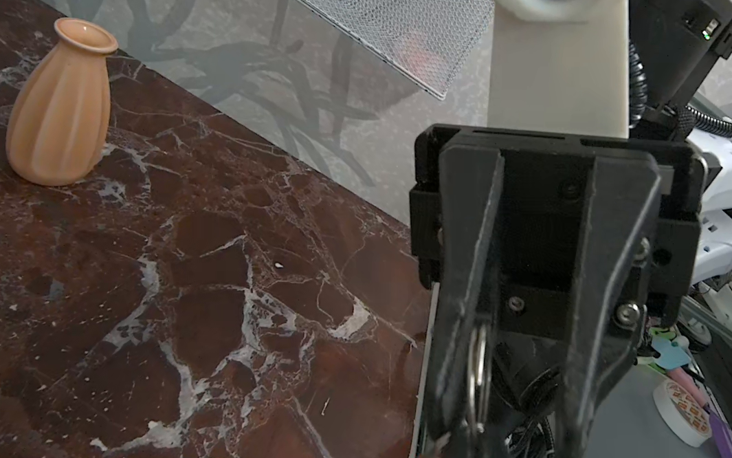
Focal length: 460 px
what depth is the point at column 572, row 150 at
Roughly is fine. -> 14 cm.
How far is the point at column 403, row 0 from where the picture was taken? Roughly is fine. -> 58 cm.
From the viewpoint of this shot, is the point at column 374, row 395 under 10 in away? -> No.
